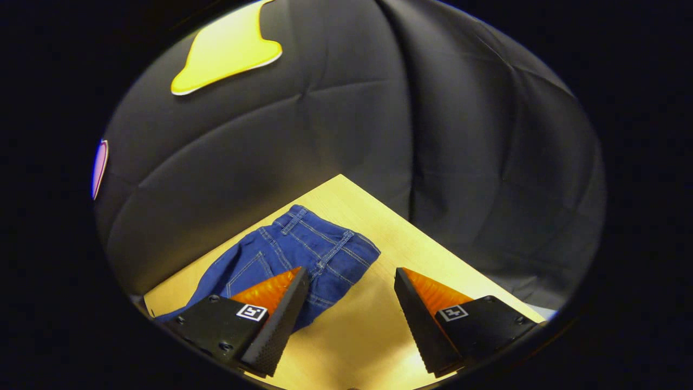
Depth to the black cloth wall at (335,124), please.
(1) 1.51 meters
(2) 0.52 meters
(3) 0.31 meters
(4) 0.89 meters
-> 3
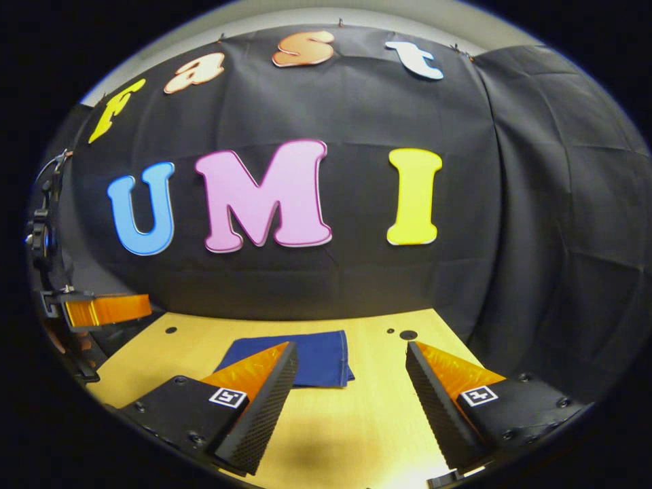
Depth to the jeans at (310,356), please.
(1) 0.27 meters
(2) 0.88 meters
(3) 0.49 meters
(4) 0.15 meters
-> 3
